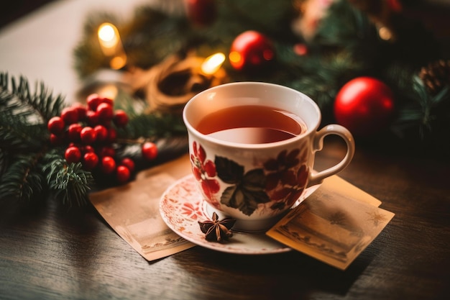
the red christmas ornament @ (364, 106) width, estimated (mm):
51
the teacup @ (257, 150)/the red christmas ornament @ (364, 106) closer to camera:
teacup
dist the saucer @ (197, 210) to the paper card @ (333, 223) (mm):
98
